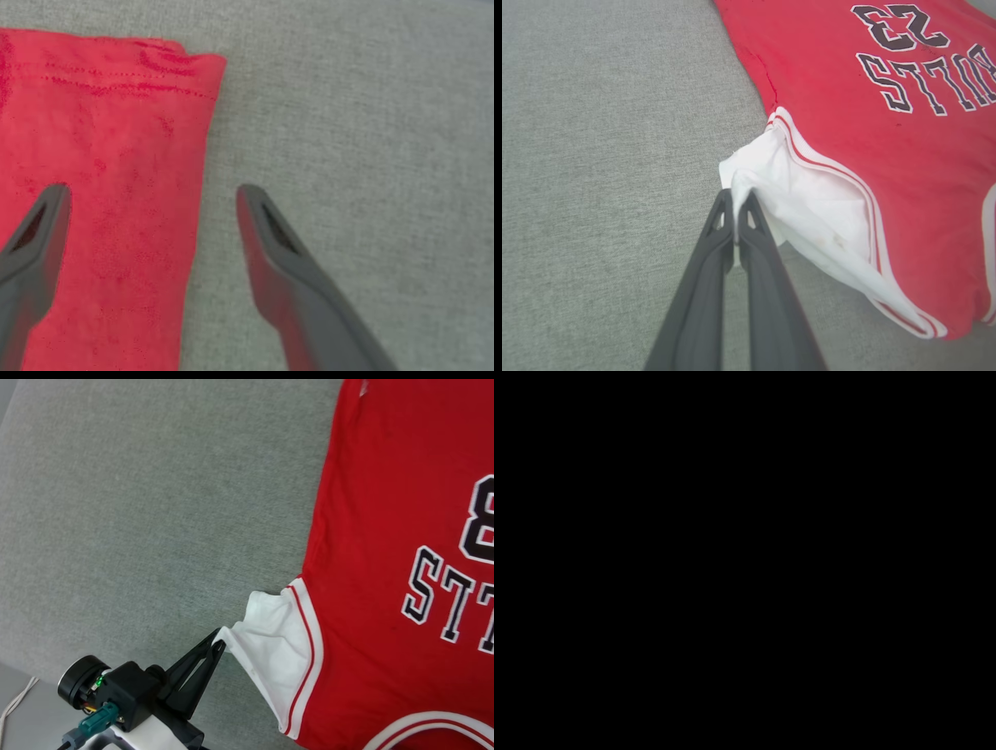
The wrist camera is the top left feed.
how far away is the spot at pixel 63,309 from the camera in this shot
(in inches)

About 5.5 in.

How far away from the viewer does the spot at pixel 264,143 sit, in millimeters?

Looks like 168 mm.

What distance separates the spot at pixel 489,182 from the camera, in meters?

It's roughly 0.192 m from the lens.

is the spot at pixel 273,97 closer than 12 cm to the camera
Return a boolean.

false

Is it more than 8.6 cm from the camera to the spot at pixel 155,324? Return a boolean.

true

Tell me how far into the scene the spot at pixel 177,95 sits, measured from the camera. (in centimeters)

The depth is 15.9 cm.

